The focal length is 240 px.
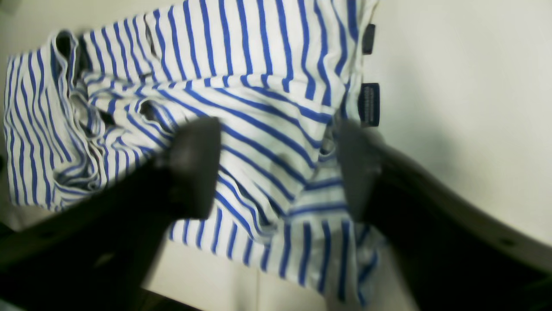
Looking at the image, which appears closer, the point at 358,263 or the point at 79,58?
the point at 358,263

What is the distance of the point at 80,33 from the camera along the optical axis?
0.914ft

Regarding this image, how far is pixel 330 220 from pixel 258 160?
75mm

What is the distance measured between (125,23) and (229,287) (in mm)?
295

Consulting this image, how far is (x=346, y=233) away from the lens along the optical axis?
0.18 m

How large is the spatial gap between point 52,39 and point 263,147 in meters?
0.31

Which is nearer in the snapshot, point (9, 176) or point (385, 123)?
point (385, 123)

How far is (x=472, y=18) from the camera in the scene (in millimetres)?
149

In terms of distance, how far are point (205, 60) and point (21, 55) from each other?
0.31 meters

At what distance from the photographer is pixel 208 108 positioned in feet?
0.70

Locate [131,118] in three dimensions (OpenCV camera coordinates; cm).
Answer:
(-15.2, -3.9, 24.6)

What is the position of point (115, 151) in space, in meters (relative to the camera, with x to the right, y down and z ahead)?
(-0.184, -0.005, 0.268)

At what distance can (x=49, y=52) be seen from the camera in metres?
0.29

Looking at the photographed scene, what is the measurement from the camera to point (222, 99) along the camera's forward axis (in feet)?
0.68

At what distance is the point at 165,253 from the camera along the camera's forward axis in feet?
0.85

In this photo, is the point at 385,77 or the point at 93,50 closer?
the point at 385,77

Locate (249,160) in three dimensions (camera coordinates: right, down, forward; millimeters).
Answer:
(-23, 4, 201)

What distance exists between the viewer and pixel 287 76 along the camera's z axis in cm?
18.5

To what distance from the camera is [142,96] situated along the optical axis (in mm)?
241

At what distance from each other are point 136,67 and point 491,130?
0.31 meters

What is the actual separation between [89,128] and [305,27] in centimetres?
26.9
